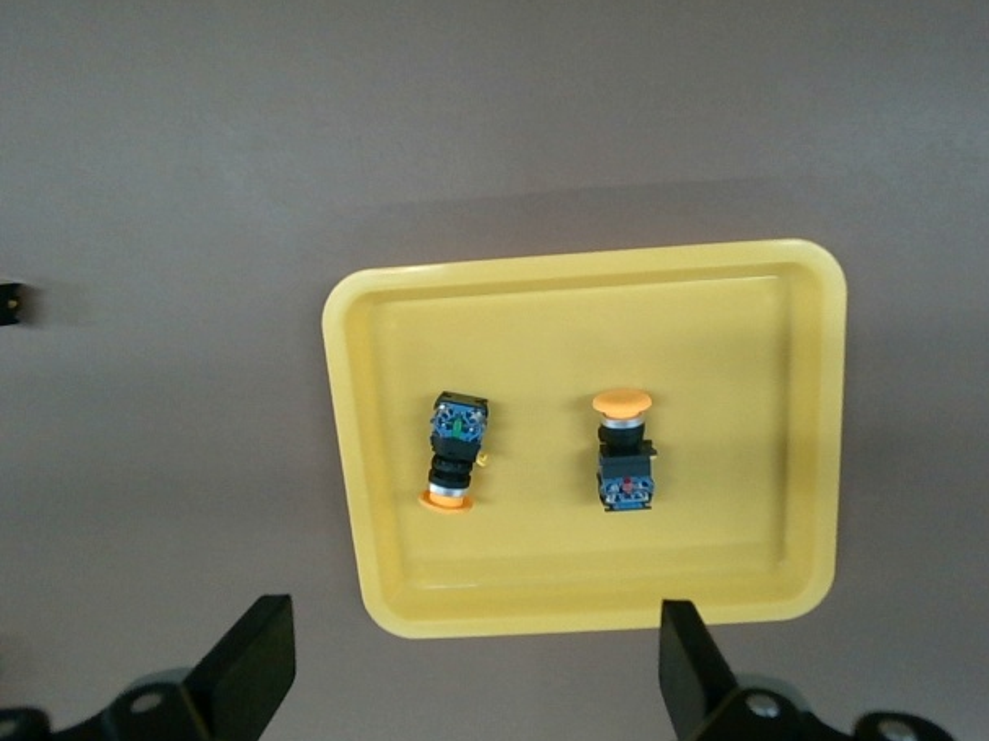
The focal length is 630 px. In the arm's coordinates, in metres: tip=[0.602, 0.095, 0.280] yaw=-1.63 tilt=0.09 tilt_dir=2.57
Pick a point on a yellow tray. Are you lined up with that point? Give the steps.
Yellow tray: at (722, 328)
Going straight down, the gripper lands at: (523, 395)
Gap right in the image ~ 0.136 m
Gap up in the image ~ 0.045 m
Image right, in the arm's axes = (cos(yaw), sin(yaw)) = (cos(-1.63), sin(-1.63)) = (-0.059, -0.998)
Image up, in the arm's axes = (-sin(yaw), cos(yaw)) = (0.998, -0.059)
Move = gap right * image right + gap up * image up = 0.136 * (-0.059, -0.998) + 0.045 * (0.998, -0.059) = (0.037, -0.138) m
Goal = tip + move = (0.602, 0.095) + (0.037, -0.138) = (0.639, -0.043) m
Distance to move = sqrt(0.037**2 + (-0.138)**2) = 0.143 m
Lined up (within 0.02 m)? 0.143 >= 0.02, so no
